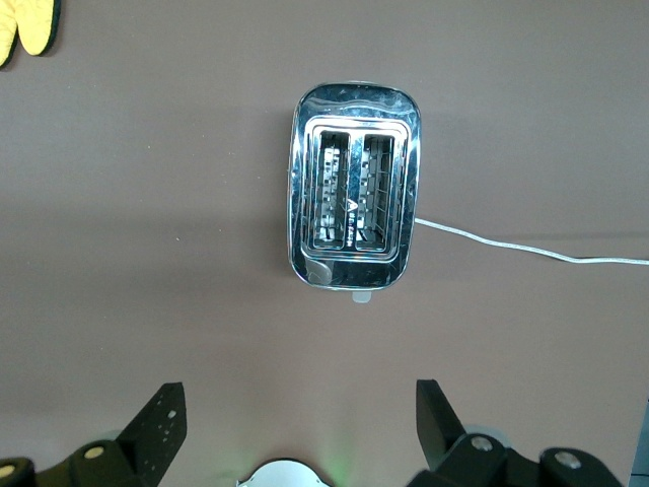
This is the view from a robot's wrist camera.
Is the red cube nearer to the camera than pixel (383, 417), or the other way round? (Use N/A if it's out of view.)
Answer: N/A
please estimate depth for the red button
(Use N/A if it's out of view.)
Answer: N/A
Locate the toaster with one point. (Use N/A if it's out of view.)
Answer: (352, 198)
